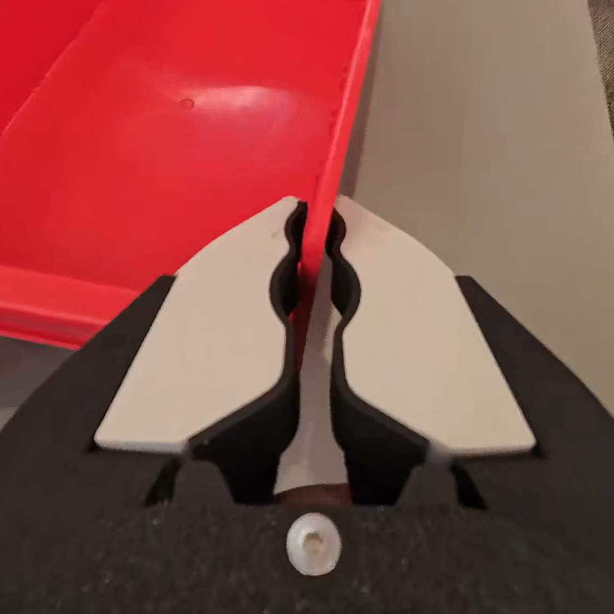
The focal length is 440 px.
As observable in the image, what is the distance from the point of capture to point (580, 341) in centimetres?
20.6

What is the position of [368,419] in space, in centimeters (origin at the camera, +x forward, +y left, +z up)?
(7.1, -1.0, -1.6)

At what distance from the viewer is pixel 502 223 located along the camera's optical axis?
0.744 feet

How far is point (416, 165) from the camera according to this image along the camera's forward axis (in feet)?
0.792

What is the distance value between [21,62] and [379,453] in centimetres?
28.6

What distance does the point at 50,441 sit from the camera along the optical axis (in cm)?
6.8

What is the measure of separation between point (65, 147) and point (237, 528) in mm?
246

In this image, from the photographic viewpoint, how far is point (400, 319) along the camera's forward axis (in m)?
0.085

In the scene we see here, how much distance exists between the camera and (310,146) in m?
0.235

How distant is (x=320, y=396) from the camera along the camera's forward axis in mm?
210

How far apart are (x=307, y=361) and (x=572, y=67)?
0.243 meters

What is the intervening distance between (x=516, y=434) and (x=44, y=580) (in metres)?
0.061

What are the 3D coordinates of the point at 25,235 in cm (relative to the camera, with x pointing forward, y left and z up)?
(21.6, 13.6, 3.7)

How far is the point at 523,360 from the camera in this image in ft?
0.255

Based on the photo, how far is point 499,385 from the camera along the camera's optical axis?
7.4 cm

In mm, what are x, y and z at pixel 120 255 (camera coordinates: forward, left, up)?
(212, 88, 27)
